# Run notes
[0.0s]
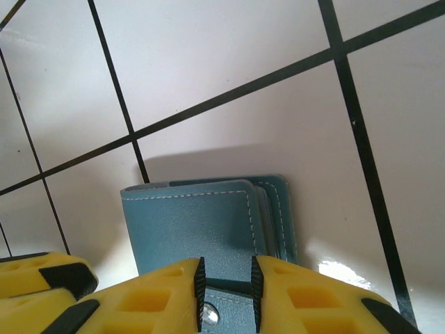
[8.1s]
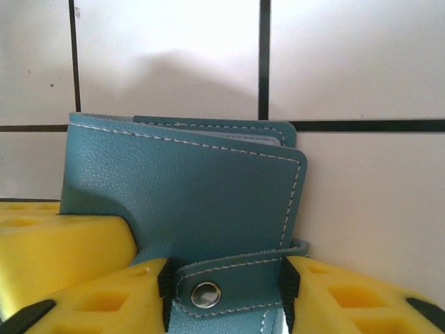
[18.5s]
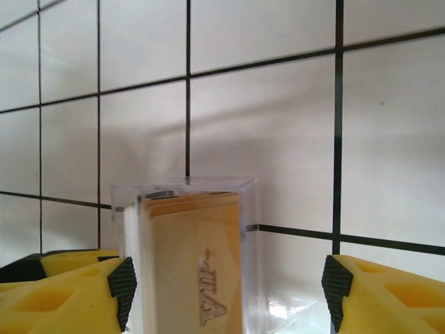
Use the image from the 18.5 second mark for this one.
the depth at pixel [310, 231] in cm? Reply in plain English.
The camera depth at pixel [310, 231] is 15.4 cm.
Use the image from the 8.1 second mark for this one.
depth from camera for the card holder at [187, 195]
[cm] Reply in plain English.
The card holder at [187, 195] is at a depth of 8.7 cm.
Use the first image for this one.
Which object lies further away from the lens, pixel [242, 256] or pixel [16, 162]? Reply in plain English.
Of the two, pixel [242, 256] and pixel [16, 162], the farther is pixel [16, 162].
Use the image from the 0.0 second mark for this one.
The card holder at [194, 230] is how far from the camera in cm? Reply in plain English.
The z-distance from the camera to the card holder at [194, 230] is 10.1 cm.
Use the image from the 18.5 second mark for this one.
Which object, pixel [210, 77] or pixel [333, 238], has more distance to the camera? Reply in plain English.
Between pixel [210, 77] and pixel [333, 238], the more distant from the lens is pixel [210, 77].
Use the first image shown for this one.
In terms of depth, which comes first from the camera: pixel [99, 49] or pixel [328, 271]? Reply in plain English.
Looking at pixel [99, 49] and pixel [328, 271], what sits nearer the lens is pixel [328, 271].
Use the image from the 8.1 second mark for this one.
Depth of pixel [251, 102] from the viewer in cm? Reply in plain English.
Seen from the camera, pixel [251, 102] lies at a depth of 9.9 cm.
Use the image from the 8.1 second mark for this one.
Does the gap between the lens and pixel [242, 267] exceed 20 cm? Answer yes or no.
No
